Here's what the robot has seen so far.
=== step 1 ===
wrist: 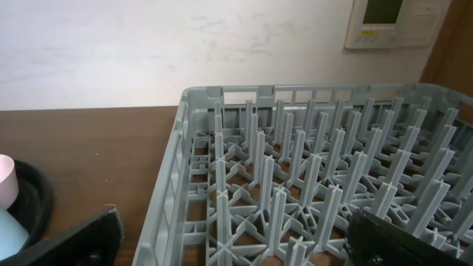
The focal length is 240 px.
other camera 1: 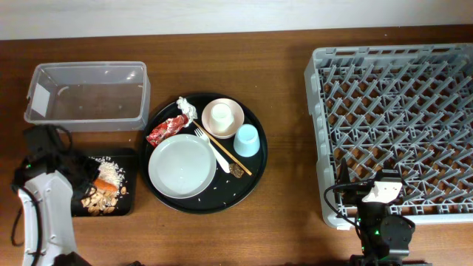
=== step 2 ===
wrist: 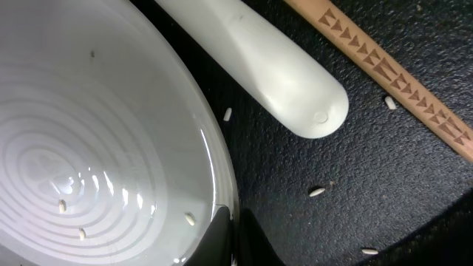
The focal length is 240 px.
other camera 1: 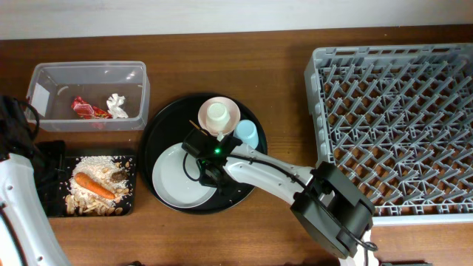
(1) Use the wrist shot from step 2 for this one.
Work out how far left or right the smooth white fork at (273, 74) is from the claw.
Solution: 1.3 cm right
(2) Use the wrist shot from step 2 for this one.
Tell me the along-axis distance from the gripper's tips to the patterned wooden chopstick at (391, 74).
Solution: 0.8 cm
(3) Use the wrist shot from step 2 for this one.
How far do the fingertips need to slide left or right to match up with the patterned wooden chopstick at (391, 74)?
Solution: 5.2 cm right
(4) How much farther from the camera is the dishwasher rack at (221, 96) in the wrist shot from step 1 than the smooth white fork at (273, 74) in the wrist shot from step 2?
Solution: 35.8 cm
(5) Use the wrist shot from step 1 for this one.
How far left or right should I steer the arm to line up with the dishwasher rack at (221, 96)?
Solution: 2.6 cm left
